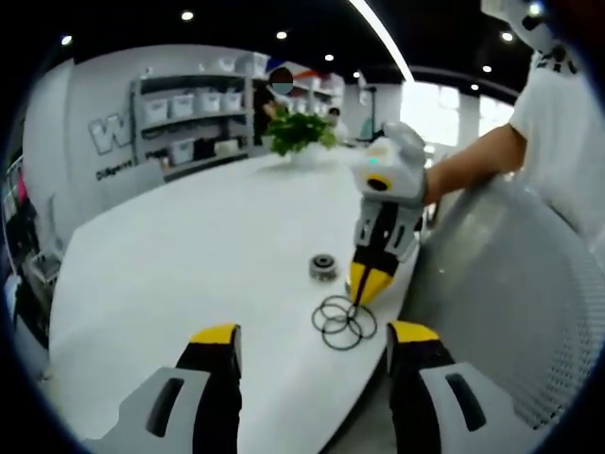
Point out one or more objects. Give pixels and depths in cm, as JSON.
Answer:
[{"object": "small metal wheel", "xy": [323, 266], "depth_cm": 27.8}]

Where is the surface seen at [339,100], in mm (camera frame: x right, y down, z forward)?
(693, -3014, 3884)

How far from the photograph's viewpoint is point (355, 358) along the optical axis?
0.173 m

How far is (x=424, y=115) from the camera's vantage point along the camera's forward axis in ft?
12.094

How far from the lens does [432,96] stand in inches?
132.32

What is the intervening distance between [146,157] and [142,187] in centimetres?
146.8

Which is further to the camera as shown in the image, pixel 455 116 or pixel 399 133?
pixel 455 116

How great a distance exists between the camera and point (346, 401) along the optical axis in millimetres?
133

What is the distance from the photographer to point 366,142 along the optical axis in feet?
6.441

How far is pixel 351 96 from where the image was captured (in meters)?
4.242

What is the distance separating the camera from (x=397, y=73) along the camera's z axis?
353.6 centimetres

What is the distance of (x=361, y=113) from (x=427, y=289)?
517.4 centimetres

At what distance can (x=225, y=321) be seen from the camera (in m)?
0.214

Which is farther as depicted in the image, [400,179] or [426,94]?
[426,94]

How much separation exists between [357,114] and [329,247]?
16.791 ft

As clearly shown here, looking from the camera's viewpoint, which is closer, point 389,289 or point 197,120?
point 389,289

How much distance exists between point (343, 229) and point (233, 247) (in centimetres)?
22.1

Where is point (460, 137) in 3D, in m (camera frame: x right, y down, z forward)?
(3.582, -2.233, 3.373)
